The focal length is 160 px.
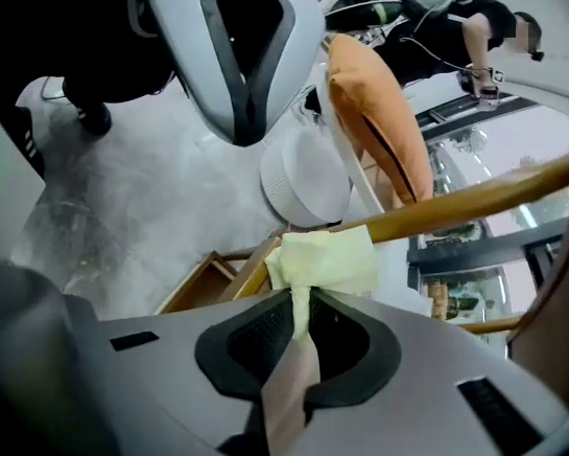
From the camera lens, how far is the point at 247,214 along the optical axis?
1.962ft

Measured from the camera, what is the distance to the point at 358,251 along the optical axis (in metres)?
0.103

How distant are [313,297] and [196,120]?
72.3cm

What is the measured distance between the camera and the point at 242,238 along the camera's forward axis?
0.572 meters

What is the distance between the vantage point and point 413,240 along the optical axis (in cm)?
66.7

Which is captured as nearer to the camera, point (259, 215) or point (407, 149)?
point (407, 149)

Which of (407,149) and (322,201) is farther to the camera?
(322,201)

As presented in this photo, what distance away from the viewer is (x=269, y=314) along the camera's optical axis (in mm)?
83

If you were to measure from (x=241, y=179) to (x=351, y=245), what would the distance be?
1.897 feet

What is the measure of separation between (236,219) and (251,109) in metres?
0.521

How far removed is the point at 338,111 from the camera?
0.196m

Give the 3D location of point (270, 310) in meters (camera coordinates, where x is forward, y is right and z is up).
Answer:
(0.083, -0.008, -0.045)

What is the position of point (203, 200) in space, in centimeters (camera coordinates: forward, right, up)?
(50.6, -27.8, 9.0)

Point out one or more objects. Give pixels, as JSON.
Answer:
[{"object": "wooden rail", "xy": [482, 202]}]

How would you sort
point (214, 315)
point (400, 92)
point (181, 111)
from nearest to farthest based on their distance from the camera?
point (214, 315)
point (400, 92)
point (181, 111)

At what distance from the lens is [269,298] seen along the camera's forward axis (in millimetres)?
96

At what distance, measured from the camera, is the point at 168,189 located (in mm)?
441

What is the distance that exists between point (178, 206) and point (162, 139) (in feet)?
0.815
